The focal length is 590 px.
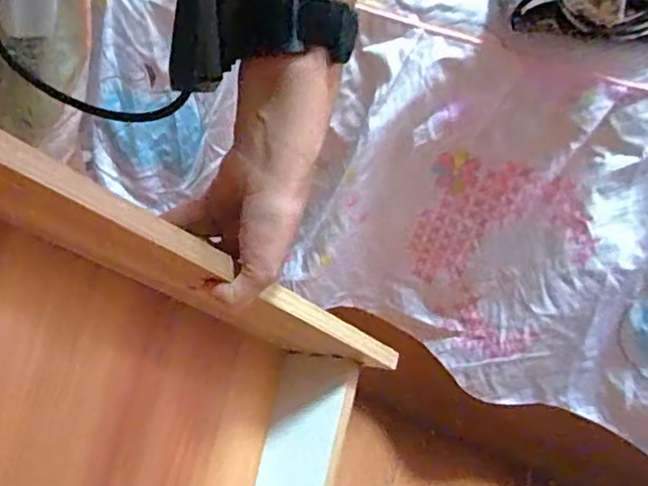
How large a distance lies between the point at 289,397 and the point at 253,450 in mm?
59

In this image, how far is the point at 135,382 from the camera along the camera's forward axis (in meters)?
0.42

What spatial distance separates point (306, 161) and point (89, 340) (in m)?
0.19

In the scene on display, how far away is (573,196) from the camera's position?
524 mm

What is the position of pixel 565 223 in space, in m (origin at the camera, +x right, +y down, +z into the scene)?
(0.180, -0.009, 0.534)

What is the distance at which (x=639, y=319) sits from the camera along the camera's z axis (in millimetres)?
575

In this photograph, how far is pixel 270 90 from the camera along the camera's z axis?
0.34 m

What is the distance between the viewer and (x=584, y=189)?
0.52 metres

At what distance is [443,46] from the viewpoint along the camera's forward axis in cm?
49.7

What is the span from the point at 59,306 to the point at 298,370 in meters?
0.24

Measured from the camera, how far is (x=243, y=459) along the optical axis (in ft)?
1.64

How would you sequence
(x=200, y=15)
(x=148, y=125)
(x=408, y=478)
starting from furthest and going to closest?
1. (x=408, y=478)
2. (x=148, y=125)
3. (x=200, y=15)

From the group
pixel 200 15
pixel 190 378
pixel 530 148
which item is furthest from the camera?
pixel 530 148

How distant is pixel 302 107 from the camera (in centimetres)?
34.5

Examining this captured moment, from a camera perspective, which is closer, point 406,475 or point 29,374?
point 29,374

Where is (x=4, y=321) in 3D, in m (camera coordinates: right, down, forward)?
(-0.200, 0.047, 0.335)

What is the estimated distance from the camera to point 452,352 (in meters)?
0.64

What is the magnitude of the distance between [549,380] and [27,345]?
48.0 cm

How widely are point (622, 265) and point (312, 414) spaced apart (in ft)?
0.86

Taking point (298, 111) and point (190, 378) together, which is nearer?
point (298, 111)

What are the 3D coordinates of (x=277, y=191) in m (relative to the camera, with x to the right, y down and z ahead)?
(-0.029, -0.028, 0.351)

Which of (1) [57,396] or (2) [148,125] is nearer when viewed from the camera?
(1) [57,396]

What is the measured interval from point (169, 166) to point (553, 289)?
0.38 m
